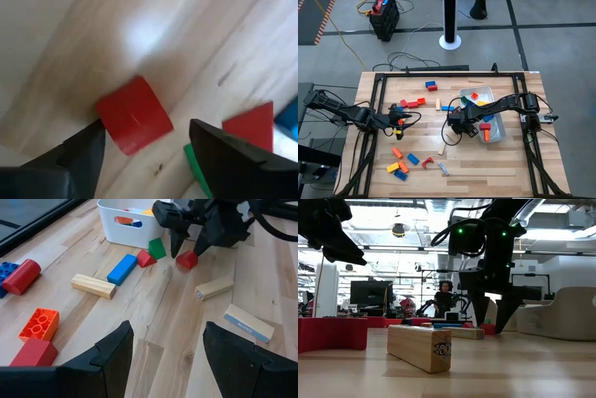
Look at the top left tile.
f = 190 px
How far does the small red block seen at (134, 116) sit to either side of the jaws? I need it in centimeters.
Left 0.9 cm
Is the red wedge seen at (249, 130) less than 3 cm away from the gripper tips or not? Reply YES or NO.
NO
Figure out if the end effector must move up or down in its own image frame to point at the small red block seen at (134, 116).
Up
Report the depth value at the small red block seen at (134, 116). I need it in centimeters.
9.5 cm
